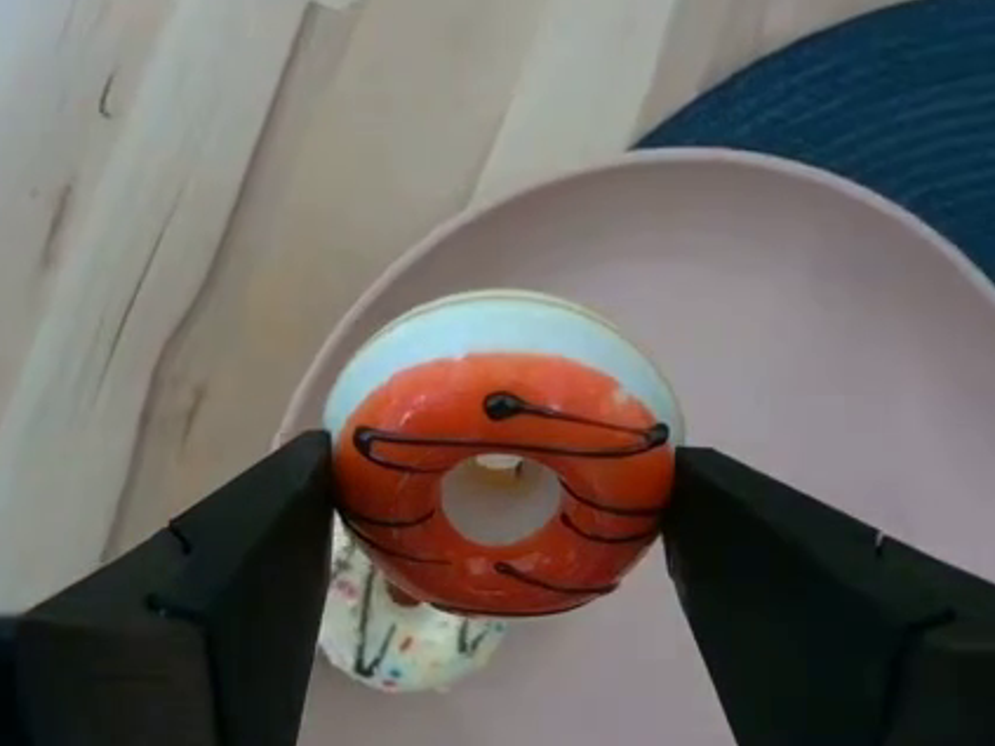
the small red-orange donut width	4 cm
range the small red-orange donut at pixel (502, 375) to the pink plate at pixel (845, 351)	14 cm
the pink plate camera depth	19 cm
